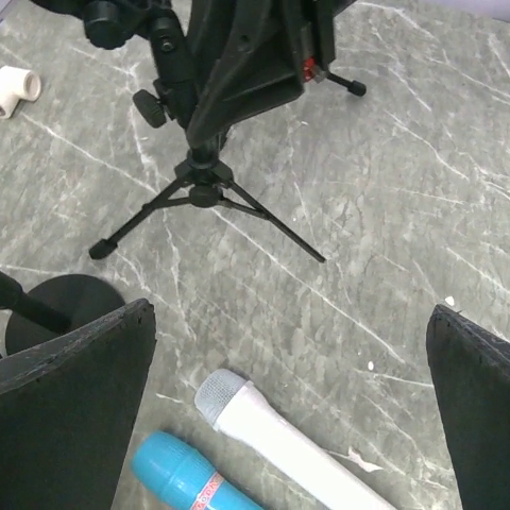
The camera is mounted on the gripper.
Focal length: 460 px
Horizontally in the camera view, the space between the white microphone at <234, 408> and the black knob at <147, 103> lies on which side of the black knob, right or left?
right
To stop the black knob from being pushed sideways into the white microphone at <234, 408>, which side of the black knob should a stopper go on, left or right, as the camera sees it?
right
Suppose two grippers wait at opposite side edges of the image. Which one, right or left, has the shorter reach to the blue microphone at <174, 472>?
left
